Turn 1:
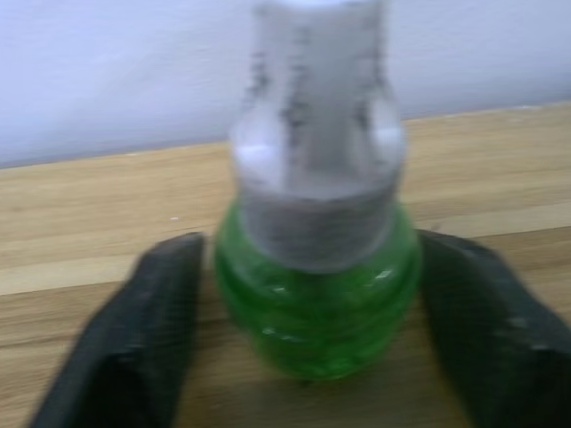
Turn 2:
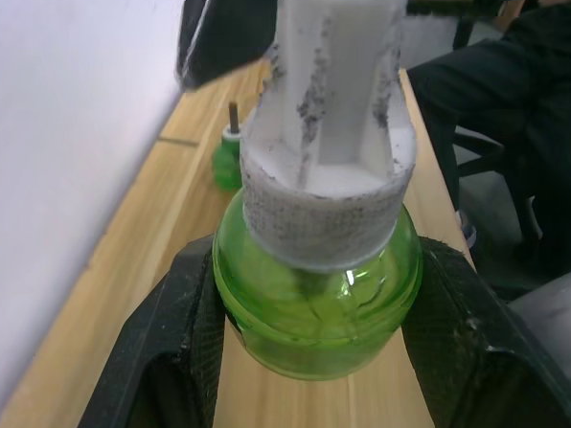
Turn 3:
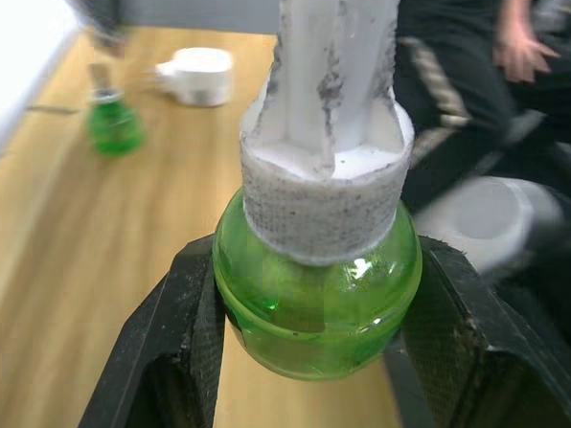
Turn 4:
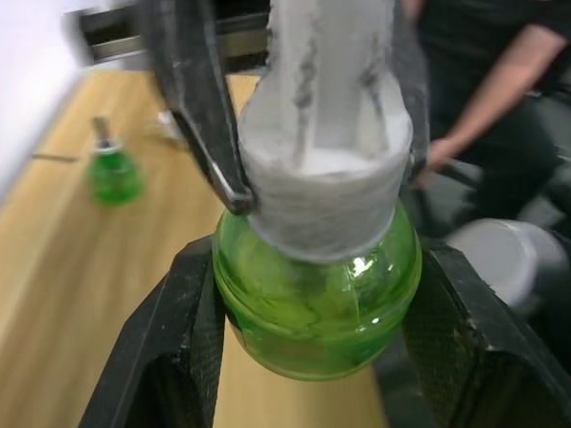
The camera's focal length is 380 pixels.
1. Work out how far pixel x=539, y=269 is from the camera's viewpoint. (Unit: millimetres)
302 mm
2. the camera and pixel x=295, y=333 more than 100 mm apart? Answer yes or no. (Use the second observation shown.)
no
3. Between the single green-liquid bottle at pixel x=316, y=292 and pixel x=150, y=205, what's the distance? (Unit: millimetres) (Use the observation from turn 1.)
73 mm
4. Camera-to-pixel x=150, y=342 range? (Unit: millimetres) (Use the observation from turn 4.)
59 mm
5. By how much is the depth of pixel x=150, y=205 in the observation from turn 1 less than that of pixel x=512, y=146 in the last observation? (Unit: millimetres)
745 mm
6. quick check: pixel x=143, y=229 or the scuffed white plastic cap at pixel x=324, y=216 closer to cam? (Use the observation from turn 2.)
the scuffed white plastic cap at pixel x=324, y=216
